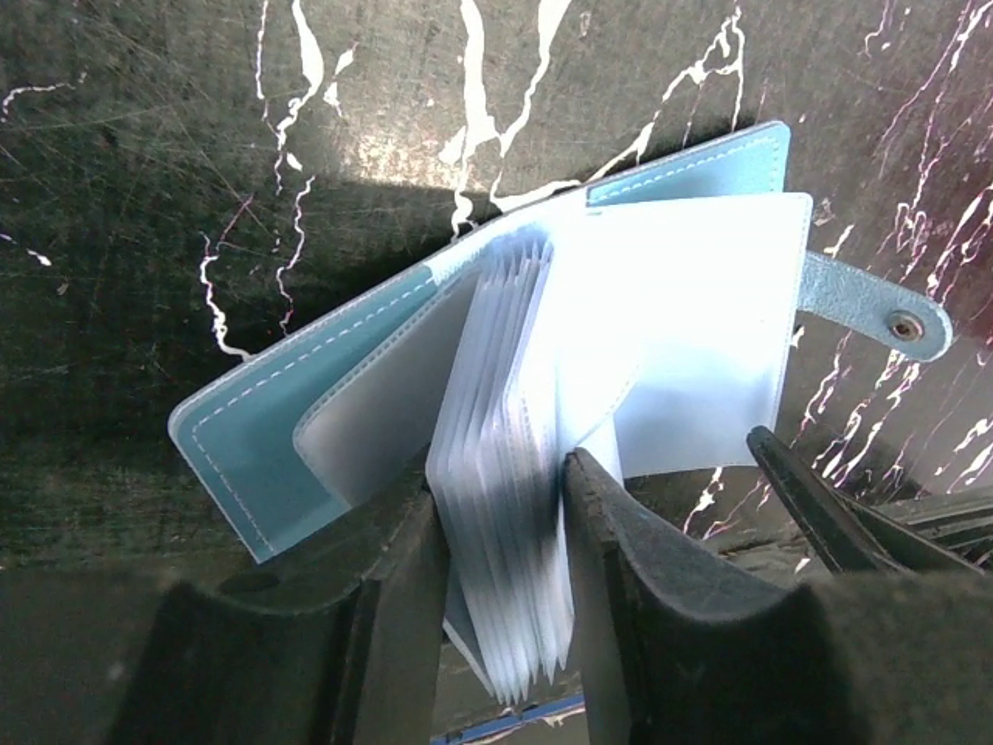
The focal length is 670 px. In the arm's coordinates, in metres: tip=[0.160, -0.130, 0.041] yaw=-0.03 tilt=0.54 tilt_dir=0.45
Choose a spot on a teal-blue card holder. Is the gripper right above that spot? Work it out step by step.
Teal-blue card holder: at (259, 427)
Spot straight below the gripper: (506, 458)
Offset right in the image ≈ -0.047 m
Offset up in the image ≈ 0.012 m
Image right, in the arm's axes = (cos(yaw), sin(yaw)) = (cos(-0.03), sin(-0.03)) = (1.000, -0.030)
Image up, in the arm's axes = (-sin(yaw), cos(yaw)) = (0.030, 1.000)
Move = offset right × image right + offset up × image up = -0.047 × (1.000, -0.030) + 0.012 × (0.030, 1.000) = (-0.047, 0.013) m
New position = tip + move = (0.160, -0.130) + (-0.047, 0.013) = (0.113, -0.117) m
Length of the move = √((-0.047)² + 0.013²) = 0.049 m
Lined up (within 0.02 m)? 0.049 ≥ 0.02, so no
